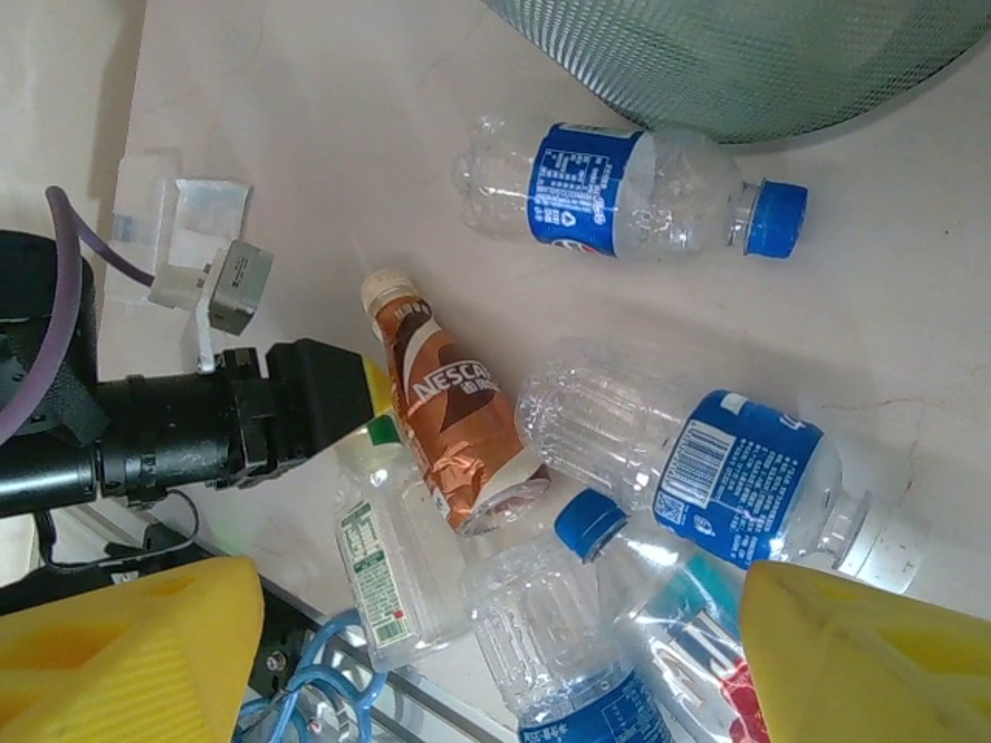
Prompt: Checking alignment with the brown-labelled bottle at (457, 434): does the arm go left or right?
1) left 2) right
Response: 1

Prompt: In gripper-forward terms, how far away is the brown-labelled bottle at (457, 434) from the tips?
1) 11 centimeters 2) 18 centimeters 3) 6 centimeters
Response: 2

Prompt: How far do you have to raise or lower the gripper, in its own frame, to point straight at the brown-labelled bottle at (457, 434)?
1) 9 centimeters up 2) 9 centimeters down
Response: 2

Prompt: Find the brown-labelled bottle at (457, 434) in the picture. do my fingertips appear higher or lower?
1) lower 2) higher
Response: 1

